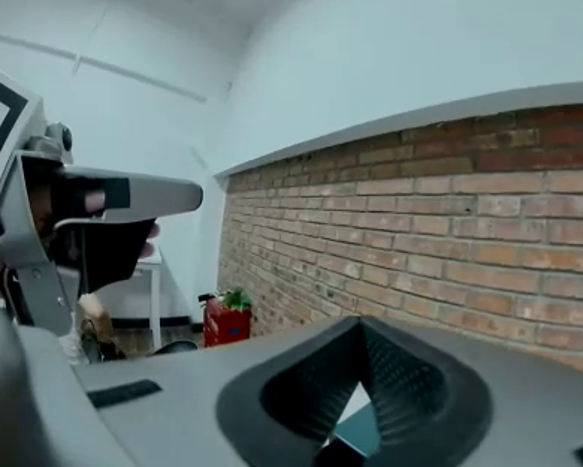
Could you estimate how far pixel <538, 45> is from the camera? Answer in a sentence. By my estimate, pixel <538, 45> is 18 centimeters from the camera.
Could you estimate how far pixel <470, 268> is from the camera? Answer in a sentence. By my estimate, pixel <470, 268> is 44 centimeters from the camera.
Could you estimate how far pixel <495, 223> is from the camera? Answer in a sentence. By my estimate, pixel <495, 223> is 39 centimeters from the camera.
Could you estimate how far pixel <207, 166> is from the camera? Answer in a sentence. By my estimate, pixel <207, 166> is 203 centimeters from the camera.
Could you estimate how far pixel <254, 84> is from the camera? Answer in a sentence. By my estimate, pixel <254, 84> is 143 centimeters from the camera.
